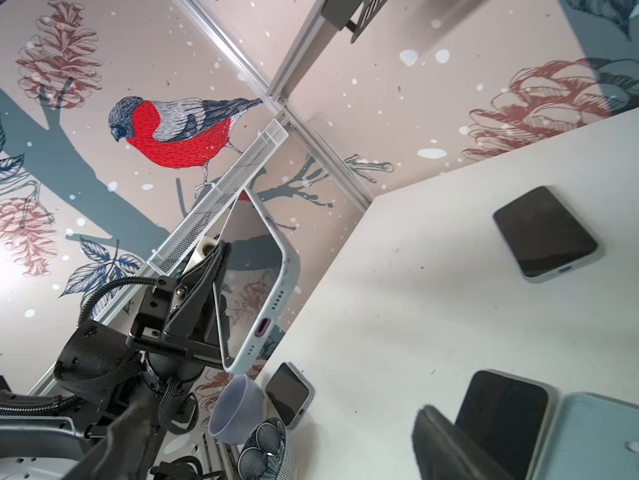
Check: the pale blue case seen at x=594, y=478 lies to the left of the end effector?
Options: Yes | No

No

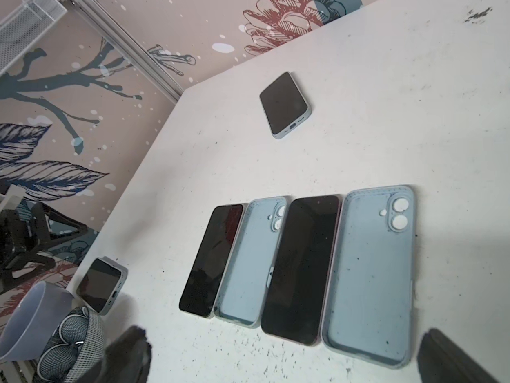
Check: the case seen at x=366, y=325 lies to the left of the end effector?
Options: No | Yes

No

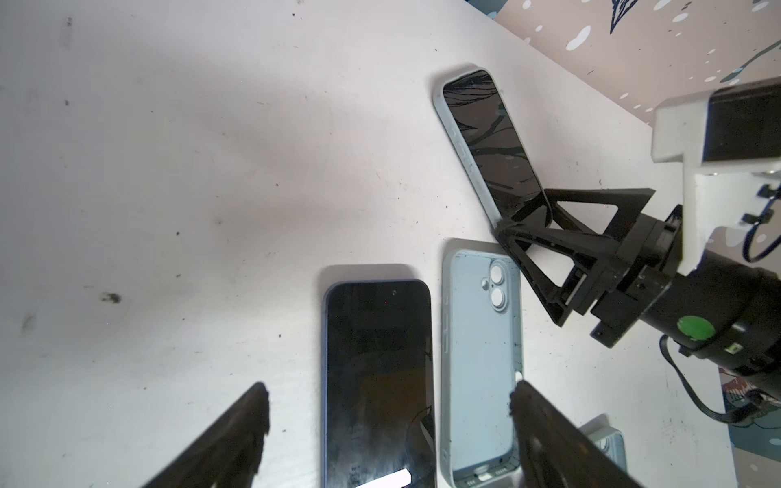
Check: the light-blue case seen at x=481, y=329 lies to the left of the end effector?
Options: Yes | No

No

